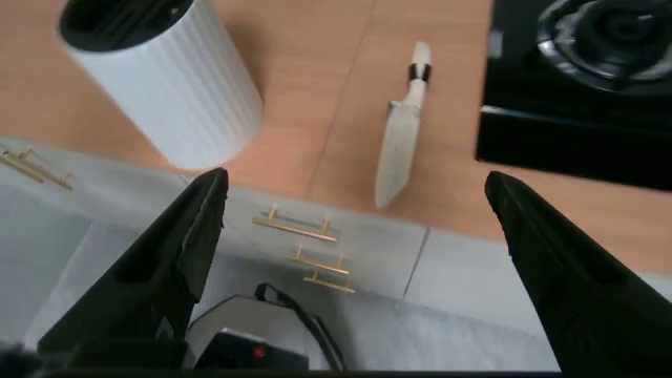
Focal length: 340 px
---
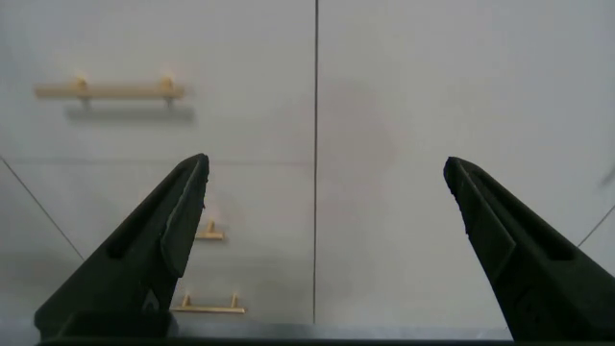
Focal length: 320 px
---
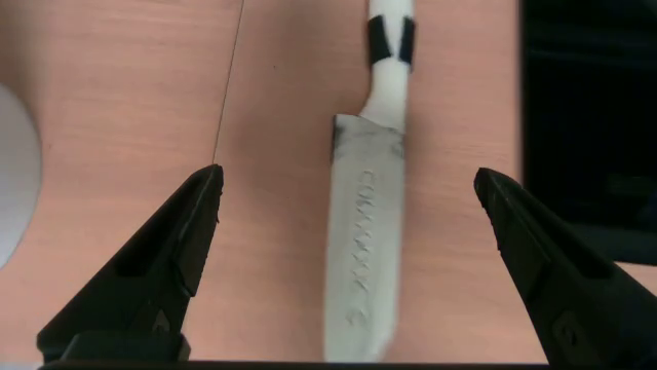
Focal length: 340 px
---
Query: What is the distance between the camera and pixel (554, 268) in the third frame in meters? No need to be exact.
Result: Around 0.08 meters
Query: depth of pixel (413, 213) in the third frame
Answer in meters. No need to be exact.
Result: Around 0.20 meters
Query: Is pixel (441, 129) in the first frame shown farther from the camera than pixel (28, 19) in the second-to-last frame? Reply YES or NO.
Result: YES
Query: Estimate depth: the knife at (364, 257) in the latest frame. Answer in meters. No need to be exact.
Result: Around 0.18 meters
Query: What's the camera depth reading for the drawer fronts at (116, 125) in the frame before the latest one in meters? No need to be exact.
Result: Around 0.35 meters
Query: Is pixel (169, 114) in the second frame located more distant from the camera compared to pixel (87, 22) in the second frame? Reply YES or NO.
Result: YES
